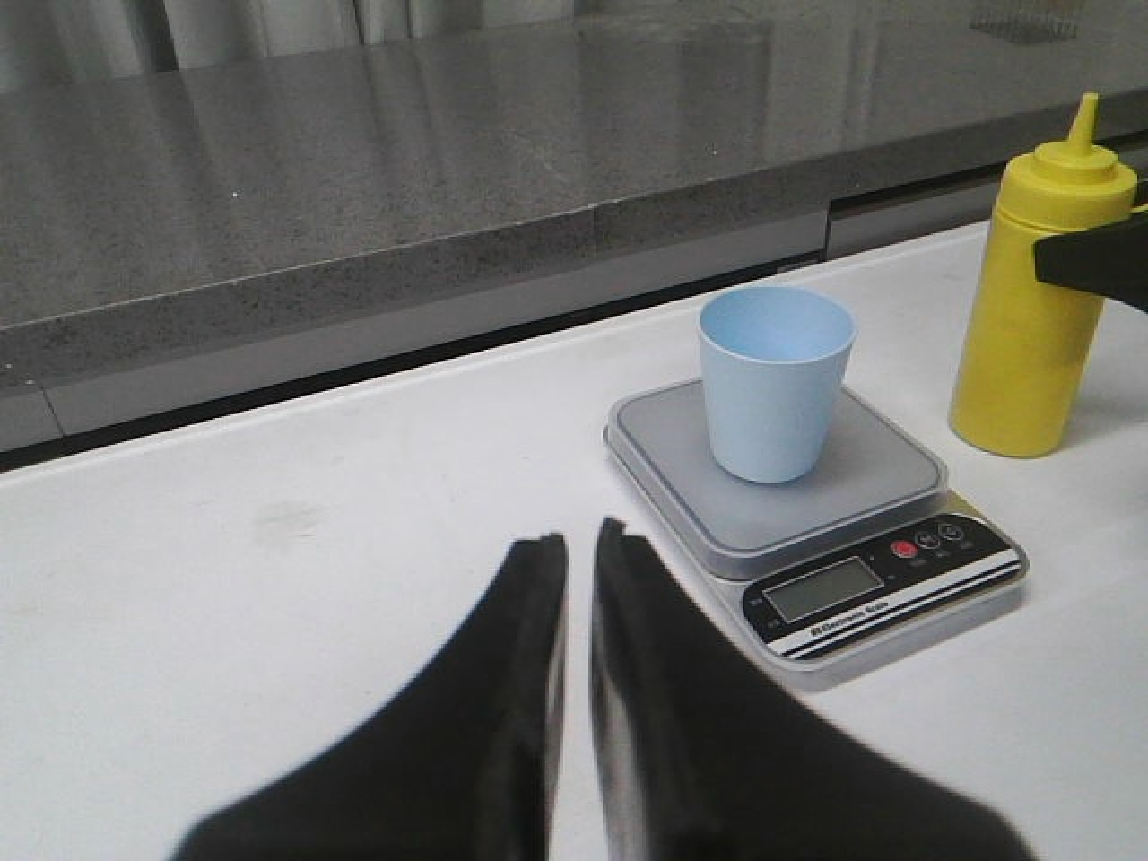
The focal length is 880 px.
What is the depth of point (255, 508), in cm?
51.8
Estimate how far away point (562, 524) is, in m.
0.49
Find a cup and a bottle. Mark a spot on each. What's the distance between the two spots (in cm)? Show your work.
Cup: at (775, 341), depth ≈ 46.0 cm
Bottle: at (1030, 327), depth ≈ 47.8 cm
Gap in the image plane ≈ 14.1 cm
Depth gap = 47.8 - 46.0 = 1.8 cm
Distance = sqrt(gap in the image plane^2 + depth gap^2) = sqrt(14.1^2 + 1.8^2) = 14.2 cm
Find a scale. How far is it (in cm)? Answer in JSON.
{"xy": [831, 564], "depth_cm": 42.9}
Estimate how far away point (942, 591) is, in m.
0.41
